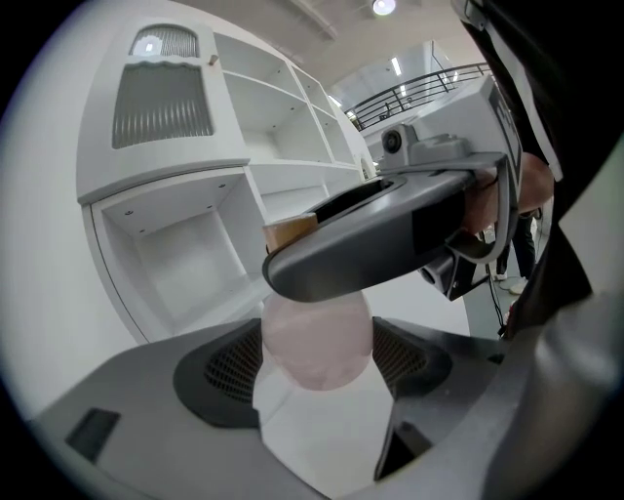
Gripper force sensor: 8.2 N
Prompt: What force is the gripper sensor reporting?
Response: 8.2 N

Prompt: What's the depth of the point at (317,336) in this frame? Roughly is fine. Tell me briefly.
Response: Close to 5 cm.

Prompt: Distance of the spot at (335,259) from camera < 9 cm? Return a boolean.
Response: true

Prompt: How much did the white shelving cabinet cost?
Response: Can't tell from the photo.

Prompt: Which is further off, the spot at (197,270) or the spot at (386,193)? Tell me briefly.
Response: The spot at (197,270) is the more distant one.

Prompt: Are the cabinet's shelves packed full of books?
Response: No, the shelves that can be seen look empty.

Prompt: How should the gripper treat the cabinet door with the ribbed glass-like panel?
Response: Move it gently, without hitting the panel.

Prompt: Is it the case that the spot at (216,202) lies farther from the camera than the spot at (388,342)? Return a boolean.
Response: true

